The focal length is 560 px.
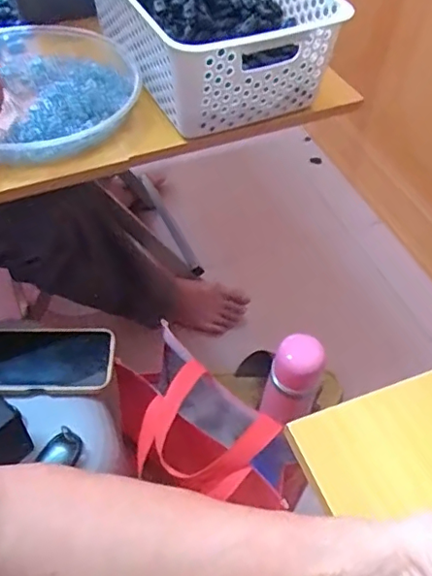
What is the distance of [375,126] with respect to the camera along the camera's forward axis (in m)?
1.13

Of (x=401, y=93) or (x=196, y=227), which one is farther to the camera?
(x=196, y=227)

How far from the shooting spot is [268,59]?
1.737ft

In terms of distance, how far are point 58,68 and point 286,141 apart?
31.66 inches

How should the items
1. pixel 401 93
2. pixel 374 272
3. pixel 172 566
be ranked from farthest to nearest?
pixel 374 272, pixel 401 93, pixel 172 566

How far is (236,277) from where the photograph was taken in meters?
1.23

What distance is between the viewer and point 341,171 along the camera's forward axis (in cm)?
122.1

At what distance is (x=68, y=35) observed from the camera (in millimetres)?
668

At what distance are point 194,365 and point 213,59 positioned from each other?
319 mm

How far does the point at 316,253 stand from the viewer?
4.028ft

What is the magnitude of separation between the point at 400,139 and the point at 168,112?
650 mm

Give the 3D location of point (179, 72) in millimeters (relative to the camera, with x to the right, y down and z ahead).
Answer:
(-35, -207, 520)

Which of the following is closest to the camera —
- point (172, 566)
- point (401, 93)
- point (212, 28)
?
point (172, 566)

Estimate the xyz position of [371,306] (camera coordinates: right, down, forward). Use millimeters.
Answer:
(331, 39, 1191)

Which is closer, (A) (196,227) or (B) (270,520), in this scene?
(B) (270,520)

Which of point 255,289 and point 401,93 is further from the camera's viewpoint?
point 255,289

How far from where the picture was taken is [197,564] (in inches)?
10.84

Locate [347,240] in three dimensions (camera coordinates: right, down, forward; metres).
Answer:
(0.287, -0.104, 1.215)

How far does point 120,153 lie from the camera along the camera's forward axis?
551 mm

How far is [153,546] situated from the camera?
27.8cm

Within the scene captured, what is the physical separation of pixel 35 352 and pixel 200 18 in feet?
1.36

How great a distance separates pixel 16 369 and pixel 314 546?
42.9cm

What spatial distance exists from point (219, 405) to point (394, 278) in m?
0.52
